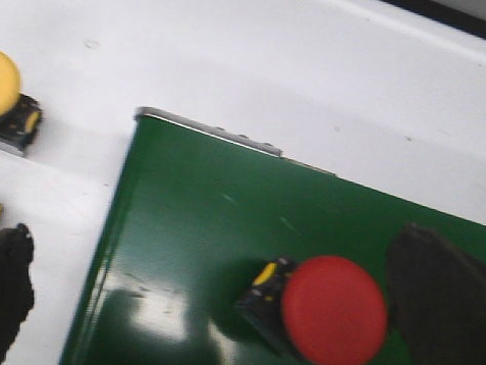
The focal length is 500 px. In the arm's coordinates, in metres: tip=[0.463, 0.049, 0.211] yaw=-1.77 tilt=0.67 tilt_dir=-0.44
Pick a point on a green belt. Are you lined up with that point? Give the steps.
Green belt: at (195, 262)
Going straight down, the gripper lands at: (151, 294)
Error right in the image ~ 0.019 m
Error up in the image ~ 0.015 m
Image right, in the arm's axes = (cos(yaw), sin(yaw)) = (cos(-1.77), sin(-1.77)) = (-0.198, -0.980)
Image up, in the arm's axes = (-sin(yaw), cos(yaw)) = (0.980, -0.198)
Move = error right * image right + error up * image up = 0.019 * (-0.198, -0.980) + 0.015 * (0.980, -0.198) = (0.011, -0.022) m
Target = tip + move = (0.463, 0.049) + (0.011, -0.022) = (0.474, 0.027) m
Length of the move = sqrt(0.011**2 + (-0.022)**2) = 0.025 m
Lined up (within 0.02 m)? 0.025 >= 0.02, so no
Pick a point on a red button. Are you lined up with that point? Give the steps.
Red button: at (331, 312)
Going straight down, the gripper lands at: (151, 294)
Error right in the image ~ 0.052 m
Error up in the image ~ -0.005 m
Image right, in the arm's axes = (cos(yaw), sin(yaw)) = (cos(-1.77), sin(-1.77)) = (-0.198, -0.980)
Image up, in the arm's axes = (-sin(yaw), cos(yaw)) = (0.980, -0.198)
Move = error right * image right + error up * image up = 0.052 * (-0.198, -0.980) + (-0.005) * (0.980, -0.198) = (-0.015, -0.050) m
Target = tip + move = (0.463, 0.049) + (-0.015, -0.050) = (0.448, -0.001) m
Length of the move = sqrt((-0.015)**2 + (-0.050)**2) = 0.052 m
Lined up (within 0.02 m)? 0.052 >= 0.02, so no
